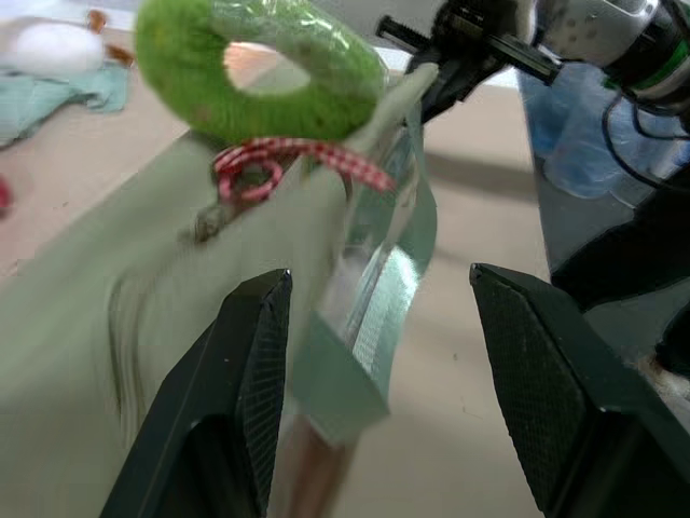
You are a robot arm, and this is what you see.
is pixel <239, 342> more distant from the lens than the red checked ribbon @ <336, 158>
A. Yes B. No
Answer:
B.
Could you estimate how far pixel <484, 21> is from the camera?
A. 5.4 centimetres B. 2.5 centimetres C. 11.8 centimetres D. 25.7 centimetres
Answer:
D.
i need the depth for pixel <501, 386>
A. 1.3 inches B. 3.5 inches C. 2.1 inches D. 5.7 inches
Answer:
B.
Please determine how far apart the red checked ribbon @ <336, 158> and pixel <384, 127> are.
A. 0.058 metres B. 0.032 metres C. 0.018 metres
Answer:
B.
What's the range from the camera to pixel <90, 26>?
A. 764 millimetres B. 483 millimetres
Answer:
B.
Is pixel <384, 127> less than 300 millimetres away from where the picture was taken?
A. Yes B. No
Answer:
A.
